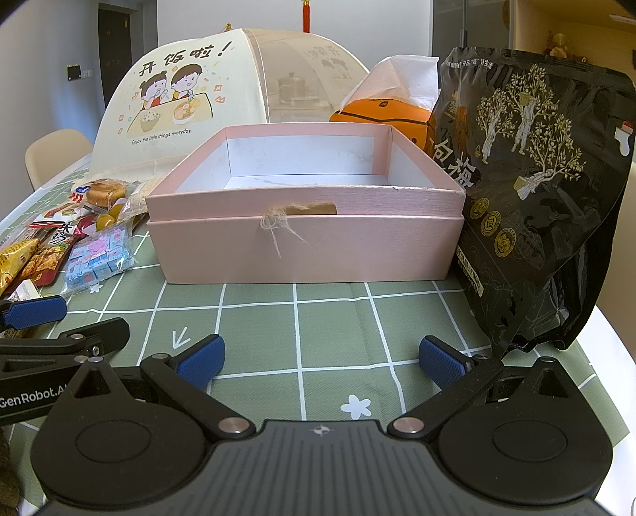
What depth would a depth sensor at the camera report for pixel 112,89? Answer in centimetres. Answer in JSON. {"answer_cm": 225.5}
By how much does the camera's distance to pixel 105,164 exceed its distance to pixel 139,210? Answer in centimetres. Answer in JSON. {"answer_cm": 13.7}
what is the distance from camera to pixel 155,128 minus the distance to pixel 237,323
Answer in centimetres. Answer in JSON. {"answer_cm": 19.5}
need distance pixel 139,210 to pixel 237,323
Answer in centimetres. Answer in JSON. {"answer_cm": 16.9}
How far does pixel 424,70 lie from the point of view of this shot? Answer in centimetres. Answer in JSON. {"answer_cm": 27.7}
how far away is pixel 155,128 from pixel 112,89
Answer in centimetres. Answer in JSON. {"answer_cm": 338.0}
How far is pixel 446,232 away from pixel 105,164? Answer in centimetres. Answer in JSON. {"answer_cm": 51.0}
Report the depth value at pixel 446,232. Answer in centimetres. Answer in JSON. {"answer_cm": 17.2}
